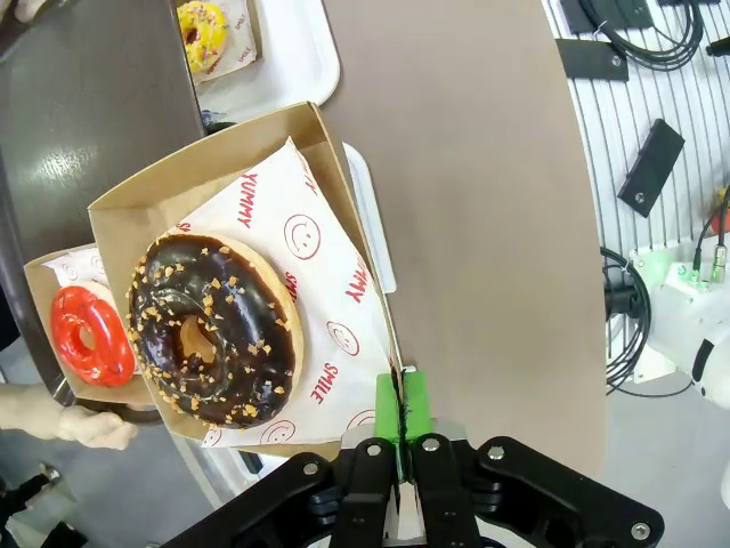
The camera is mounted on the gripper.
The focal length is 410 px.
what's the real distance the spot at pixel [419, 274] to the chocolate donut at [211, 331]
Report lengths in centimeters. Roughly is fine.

Approx. 35 cm

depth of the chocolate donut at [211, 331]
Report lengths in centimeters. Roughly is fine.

Approx. 15 cm

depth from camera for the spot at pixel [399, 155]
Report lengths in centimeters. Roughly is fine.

Approx. 44 cm

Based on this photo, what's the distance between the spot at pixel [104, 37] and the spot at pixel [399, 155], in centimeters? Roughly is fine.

Approx. 32 cm

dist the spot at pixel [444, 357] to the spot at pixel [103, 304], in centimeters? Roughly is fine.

Approx. 39 cm

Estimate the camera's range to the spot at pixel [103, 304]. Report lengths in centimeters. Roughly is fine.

Approx. 27 cm

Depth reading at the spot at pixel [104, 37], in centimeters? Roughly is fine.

Approx. 24 cm

